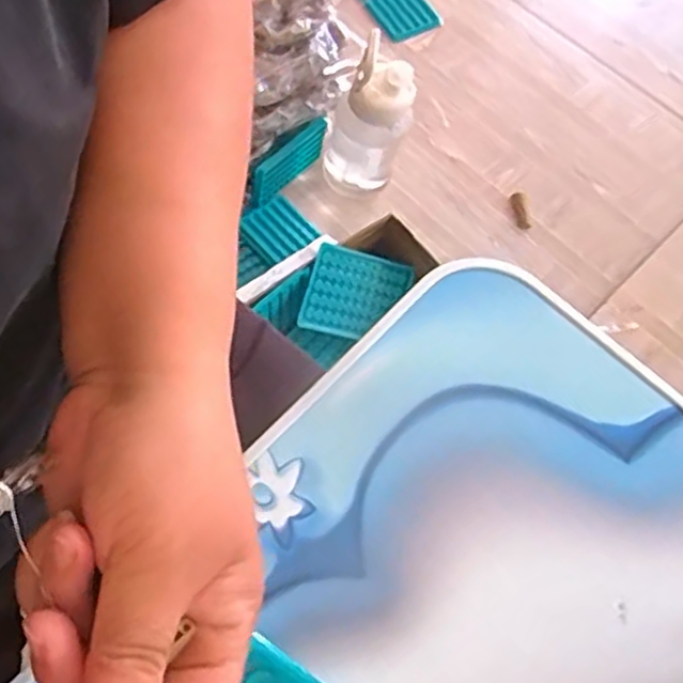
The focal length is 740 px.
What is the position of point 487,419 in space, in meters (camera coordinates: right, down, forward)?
(0.063, 0.033, 0.353)

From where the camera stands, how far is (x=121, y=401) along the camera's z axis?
22.3cm

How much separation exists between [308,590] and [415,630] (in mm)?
44

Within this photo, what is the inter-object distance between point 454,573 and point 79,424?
0.572 feet

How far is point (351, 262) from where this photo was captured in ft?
2.683

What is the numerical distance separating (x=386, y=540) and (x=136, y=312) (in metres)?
0.156

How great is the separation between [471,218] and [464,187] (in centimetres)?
5.0

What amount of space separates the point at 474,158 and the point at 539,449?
2.498 feet

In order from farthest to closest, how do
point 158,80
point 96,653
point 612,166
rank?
point 612,166 → point 158,80 → point 96,653

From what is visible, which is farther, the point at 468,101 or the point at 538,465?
the point at 468,101

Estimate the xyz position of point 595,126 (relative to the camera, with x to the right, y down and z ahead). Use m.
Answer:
(0.352, -0.310, 1.093)

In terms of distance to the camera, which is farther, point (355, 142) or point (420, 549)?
point (355, 142)

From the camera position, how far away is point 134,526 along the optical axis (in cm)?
20.9

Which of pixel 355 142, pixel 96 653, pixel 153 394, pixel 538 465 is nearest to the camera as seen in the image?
pixel 96 653

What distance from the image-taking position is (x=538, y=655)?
323mm

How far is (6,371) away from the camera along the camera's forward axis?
27.2 centimetres

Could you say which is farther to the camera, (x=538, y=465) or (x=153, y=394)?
(x=538, y=465)

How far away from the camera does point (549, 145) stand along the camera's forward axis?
107.0 cm

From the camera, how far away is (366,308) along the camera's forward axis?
2.741ft

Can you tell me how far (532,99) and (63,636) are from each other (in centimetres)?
105.7

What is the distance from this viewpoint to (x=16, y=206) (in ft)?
0.677

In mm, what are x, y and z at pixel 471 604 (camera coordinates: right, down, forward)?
(49, 104, 324)

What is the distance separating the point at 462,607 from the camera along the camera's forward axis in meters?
0.322
